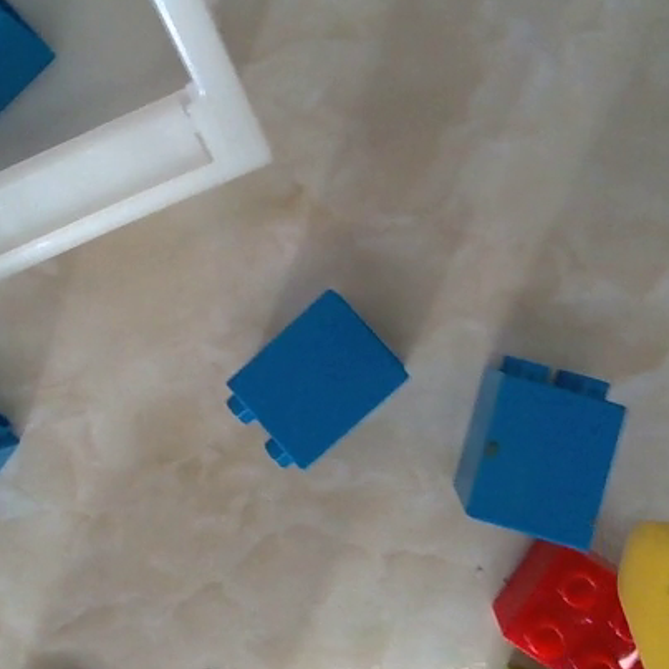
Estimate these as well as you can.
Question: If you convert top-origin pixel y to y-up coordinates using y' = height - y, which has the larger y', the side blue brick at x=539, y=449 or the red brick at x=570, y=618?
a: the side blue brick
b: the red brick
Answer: a

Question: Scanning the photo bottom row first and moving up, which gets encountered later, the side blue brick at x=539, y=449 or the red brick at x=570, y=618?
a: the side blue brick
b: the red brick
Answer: a

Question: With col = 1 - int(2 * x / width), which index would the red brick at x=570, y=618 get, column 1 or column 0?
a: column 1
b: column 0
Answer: b

